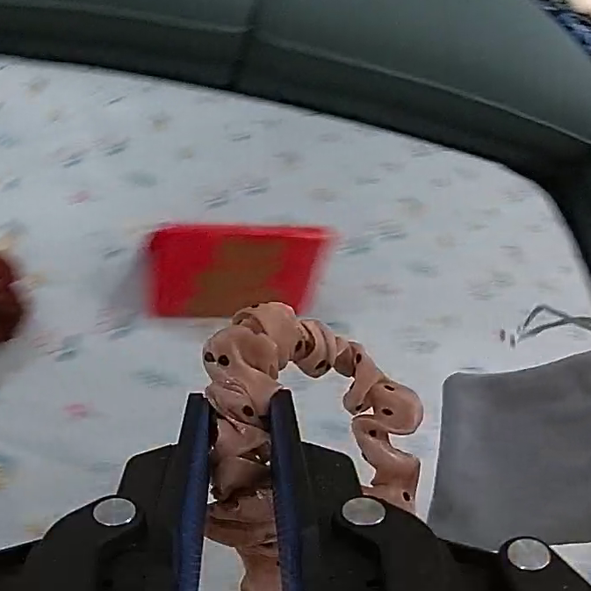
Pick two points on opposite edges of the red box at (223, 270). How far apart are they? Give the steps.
Physical span ≈ 8.8 cm
Opposite edges: (148, 269), (315, 272)
Span in pixels = √((315 − 148)² + (272 − 269)²) = 167 px
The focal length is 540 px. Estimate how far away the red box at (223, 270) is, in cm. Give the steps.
Distance = focal length × physical span / span in pixels = 540 × 8.8 / 167 = 28.5 cm
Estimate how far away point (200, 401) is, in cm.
11.7
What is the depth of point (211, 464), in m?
0.12
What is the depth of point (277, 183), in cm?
36.6
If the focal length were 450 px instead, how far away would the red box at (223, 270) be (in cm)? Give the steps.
Distance = focal length × physical span / span in pixels = 450 × 8.8 / 167 = 23.7 cm
